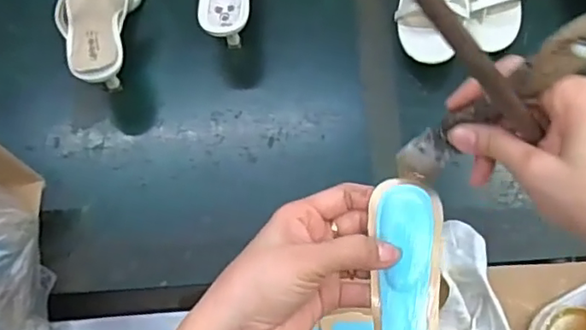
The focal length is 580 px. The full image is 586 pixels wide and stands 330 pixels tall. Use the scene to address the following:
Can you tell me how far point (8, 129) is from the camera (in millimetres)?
840

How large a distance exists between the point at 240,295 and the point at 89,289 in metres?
0.346

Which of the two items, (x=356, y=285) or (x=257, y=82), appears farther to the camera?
(x=257, y=82)

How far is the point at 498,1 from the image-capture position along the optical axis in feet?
2.236

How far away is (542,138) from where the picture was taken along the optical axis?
0.303 m

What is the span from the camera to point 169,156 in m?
0.675

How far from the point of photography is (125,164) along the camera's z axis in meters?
0.681

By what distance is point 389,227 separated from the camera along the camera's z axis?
1.170 feet

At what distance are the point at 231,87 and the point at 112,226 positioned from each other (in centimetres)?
20.8

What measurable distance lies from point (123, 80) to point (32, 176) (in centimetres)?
17.1

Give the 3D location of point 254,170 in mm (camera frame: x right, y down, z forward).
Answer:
(-40, 7, 664)

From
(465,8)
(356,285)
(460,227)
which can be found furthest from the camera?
(465,8)

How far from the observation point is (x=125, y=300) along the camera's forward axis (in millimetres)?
614

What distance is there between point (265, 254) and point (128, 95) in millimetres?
454

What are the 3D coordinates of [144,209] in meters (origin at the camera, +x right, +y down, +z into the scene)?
(-0.154, 0.049, 0.651)

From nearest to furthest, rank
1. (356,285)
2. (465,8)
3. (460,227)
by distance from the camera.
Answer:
(356,285) < (460,227) < (465,8)

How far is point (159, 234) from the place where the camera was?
0.641 metres

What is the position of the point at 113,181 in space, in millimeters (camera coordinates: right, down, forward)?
(-192, 20, 674)

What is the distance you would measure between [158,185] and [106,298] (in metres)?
0.129

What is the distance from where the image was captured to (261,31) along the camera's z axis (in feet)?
2.444

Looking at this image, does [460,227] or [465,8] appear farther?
[465,8]

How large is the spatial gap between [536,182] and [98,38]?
542 millimetres
